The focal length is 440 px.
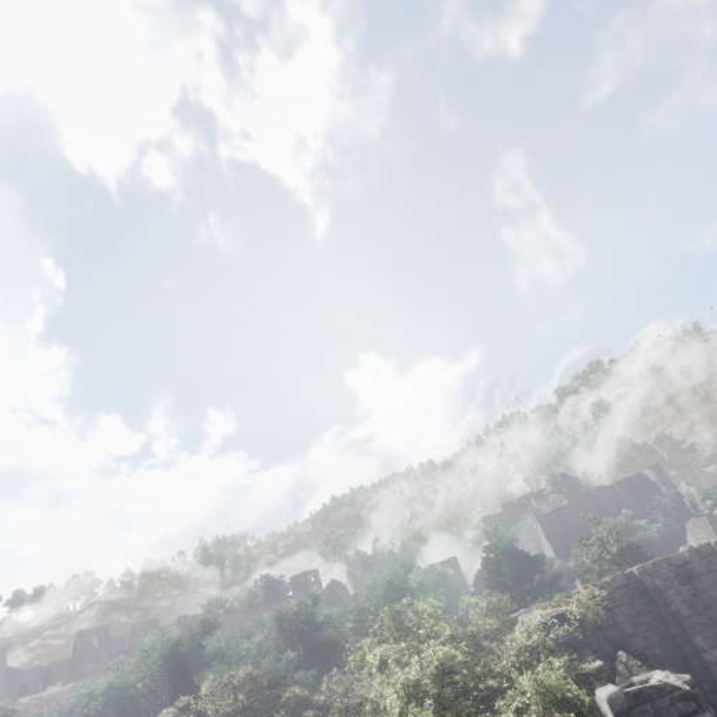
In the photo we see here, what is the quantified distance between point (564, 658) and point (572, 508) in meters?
58.9

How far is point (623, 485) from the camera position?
68.8m

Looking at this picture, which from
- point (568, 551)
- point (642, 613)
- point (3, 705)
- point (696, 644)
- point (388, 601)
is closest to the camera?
point (696, 644)

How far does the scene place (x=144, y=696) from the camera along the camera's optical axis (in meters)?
30.8

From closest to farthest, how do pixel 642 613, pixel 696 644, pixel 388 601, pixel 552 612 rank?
pixel 552 612
pixel 696 644
pixel 642 613
pixel 388 601

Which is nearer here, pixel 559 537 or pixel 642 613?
pixel 642 613

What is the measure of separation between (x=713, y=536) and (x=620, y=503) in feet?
76.0

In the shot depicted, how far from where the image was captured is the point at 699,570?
15.5 meters

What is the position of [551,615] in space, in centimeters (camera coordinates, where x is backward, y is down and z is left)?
(-1187, 715, -535)

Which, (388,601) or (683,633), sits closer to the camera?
(683,633)

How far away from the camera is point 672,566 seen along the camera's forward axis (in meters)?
15.5

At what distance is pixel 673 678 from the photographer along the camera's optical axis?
22.8 ft

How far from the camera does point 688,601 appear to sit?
581 inches

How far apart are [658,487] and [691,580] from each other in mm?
62221

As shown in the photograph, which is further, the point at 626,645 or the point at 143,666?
the point at 143,666

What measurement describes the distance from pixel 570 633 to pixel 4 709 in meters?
35.8

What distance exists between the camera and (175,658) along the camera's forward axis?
3252 centimetres

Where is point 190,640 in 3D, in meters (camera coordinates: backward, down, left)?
(-33.44, 21.67, 12.82)

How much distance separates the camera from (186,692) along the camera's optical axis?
31.5m

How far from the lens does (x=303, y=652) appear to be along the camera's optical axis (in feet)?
134

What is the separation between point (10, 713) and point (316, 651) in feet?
74.0

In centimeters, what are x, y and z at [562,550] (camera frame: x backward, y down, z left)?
(-5904, 2650, -2800)

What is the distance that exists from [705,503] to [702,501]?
0.30 metres
